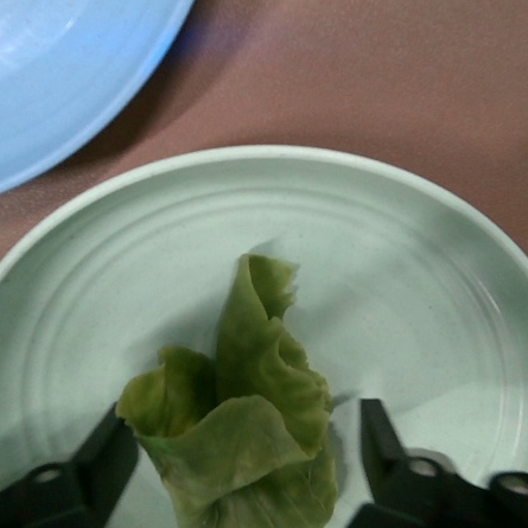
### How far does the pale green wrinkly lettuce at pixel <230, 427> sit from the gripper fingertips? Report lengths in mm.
39 mm

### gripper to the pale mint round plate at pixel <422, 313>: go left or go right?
Right

